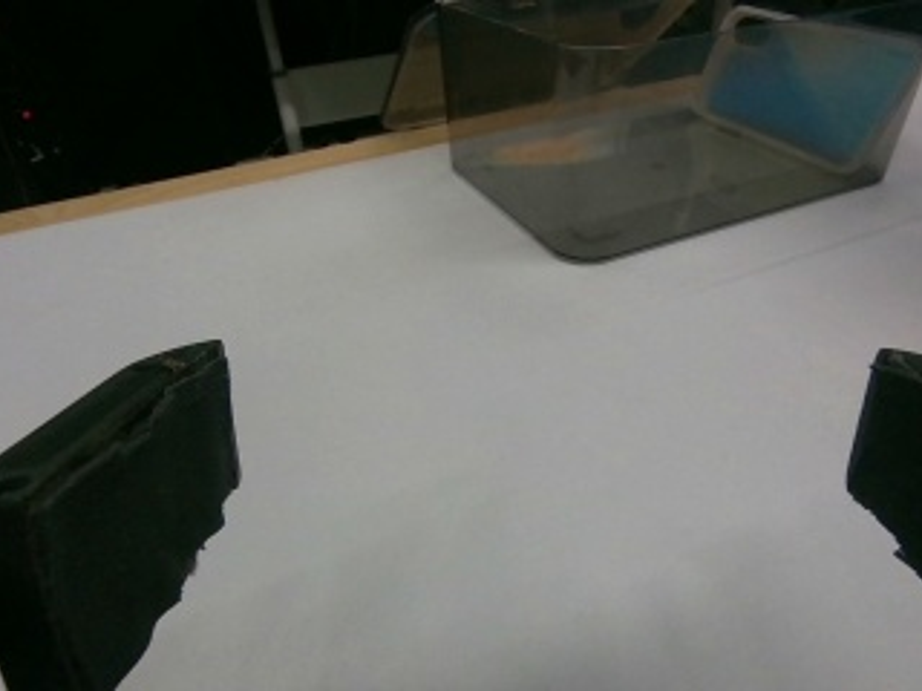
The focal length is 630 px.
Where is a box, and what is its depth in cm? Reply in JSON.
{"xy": [594, 185], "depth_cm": 27.9}
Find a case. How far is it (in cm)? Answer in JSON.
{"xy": [808, 87], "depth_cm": 29.6}
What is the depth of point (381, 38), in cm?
161.4
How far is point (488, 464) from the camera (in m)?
0.20
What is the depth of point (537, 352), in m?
0.25
